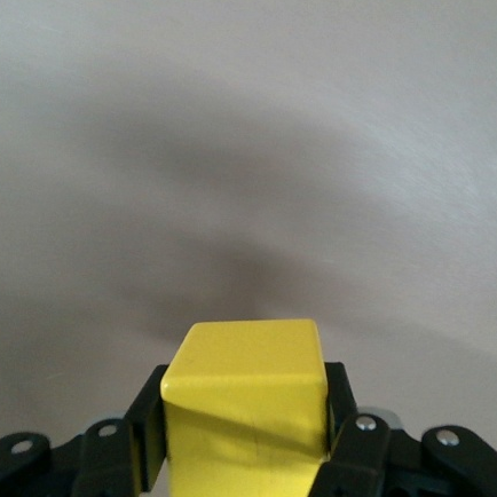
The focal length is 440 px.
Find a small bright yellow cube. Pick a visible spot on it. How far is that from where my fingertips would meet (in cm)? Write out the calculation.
Where the fingertips would meet: at (249, 385), depth ≈ 16.4 cm
Small bright yellow cube: at (244, 383), depth ≈ 13.0 cm
Forward = object depth − fingertip depth = 13.0 − 16.4 = -3.4 cm
Right of the fingertips ≈ 0.1 cm
Down from the fingertips ≈ -1.3 cm
Total distance = √(forward² + right² + down²) = √((-3.4)² + 0.1² + (-1.3)²) = 3.6 cm
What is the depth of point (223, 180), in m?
0.243
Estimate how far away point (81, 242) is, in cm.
25.5
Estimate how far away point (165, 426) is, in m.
0.134
